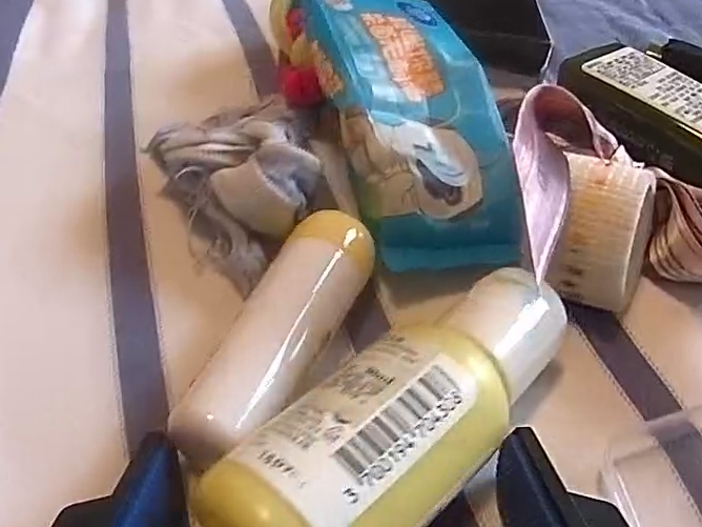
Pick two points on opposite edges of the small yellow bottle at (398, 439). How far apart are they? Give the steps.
Real size ≈ 2.9 cm
Edges: (340, 368), (449, 500)
Size in the image = √((449 − 340)² + (500 − 368)²) = 171 px
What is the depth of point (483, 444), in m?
0.108
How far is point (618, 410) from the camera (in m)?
0.129
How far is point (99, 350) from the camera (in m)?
0.140
